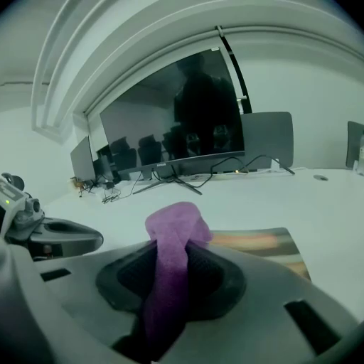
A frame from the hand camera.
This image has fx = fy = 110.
Question: I need the actual distance from the spot at pixel (264, 197) to the cloth at (174, 242), not the on-screen one. Answer in metres. No need to be exact. Answer in JSON.
Answer: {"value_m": 0.30}

Question: I need the actual distance from the spot at pixel (128, 183) to the spot at pixel (123, 216), not the on-screen one. Answer in metres. No need to be exact. Answer in JSON.
Answer: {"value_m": 0.42}

Question: I need the actual distance from the spot at pixel (155, 124) to the spot at pixel (99, 152), not the on-screen one. Answer in metres. No need to be exact. Answer in JSON.
Answer: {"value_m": 1.31}

Question: I need the actual distance from the spot at pixel (239, 95) to the spot at pixel (186, 122), not the on-screen one. Answer in metres. No need to be exact. Answer in JSON.
Answer: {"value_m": 0.55}

Question: Estimate the camera's range to the cloth at (174, 242). Answer in metres. No need to be exact. Answer in JSON.
Answer: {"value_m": 0.08}

Question: Depth-wise, the spot at pixel (123, 216) or the spot at pixel (99, 152): which comes first? Answer in JSON.
Answer: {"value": "spot at pixel (123, 216)"}

Question: Is the gap between the camera and the spot at pixel (155, 124) smaller than 0.2 meters? Answer in JSON.
Answer: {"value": false}

